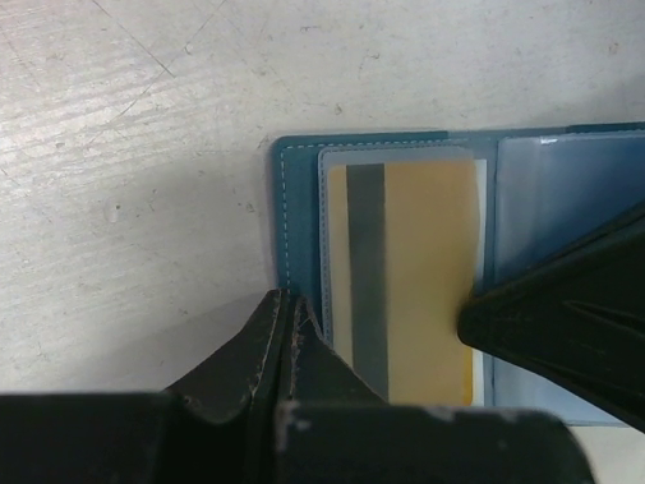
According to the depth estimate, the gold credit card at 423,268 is 0.163 m from the camera.
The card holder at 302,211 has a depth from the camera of 0.151 m.
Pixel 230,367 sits 0.089 m from the camera.
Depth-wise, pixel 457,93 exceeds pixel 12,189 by 0.036 m.
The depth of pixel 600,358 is 0.134 m.
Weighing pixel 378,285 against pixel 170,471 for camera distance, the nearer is pixel 170,471.
